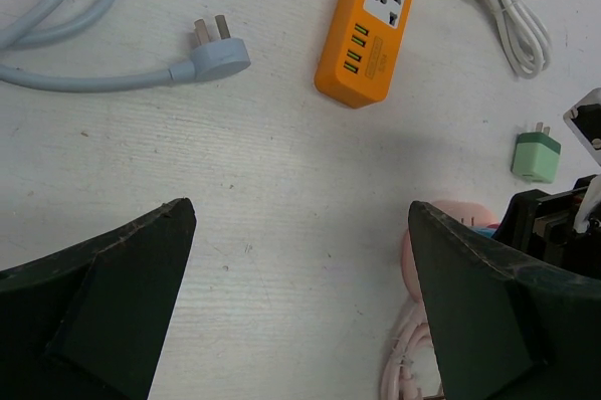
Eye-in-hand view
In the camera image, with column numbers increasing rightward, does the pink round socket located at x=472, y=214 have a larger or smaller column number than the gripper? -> larger
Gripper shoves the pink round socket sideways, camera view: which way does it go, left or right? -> right
